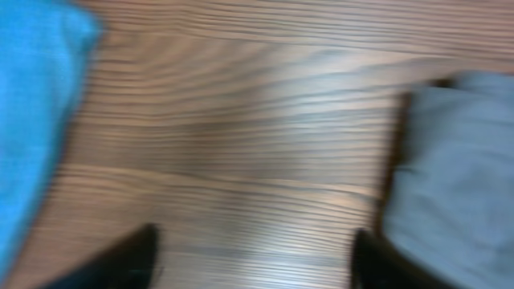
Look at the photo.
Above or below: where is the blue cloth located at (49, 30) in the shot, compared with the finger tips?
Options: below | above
above
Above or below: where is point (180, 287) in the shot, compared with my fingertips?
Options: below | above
below
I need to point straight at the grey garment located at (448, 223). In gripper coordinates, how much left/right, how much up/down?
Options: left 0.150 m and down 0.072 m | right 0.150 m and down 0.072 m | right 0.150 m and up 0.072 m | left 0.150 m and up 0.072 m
right 0.150 m and down 0.072 m
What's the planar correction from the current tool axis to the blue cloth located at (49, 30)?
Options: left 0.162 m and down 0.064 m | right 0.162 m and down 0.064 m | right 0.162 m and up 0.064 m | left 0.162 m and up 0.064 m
left 0.162 m and up 0.064 m
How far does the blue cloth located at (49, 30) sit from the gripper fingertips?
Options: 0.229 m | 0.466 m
0.229 m
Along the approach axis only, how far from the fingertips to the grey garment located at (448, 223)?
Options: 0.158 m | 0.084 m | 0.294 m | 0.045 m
0.084 m
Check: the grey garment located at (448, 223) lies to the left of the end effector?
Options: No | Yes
No
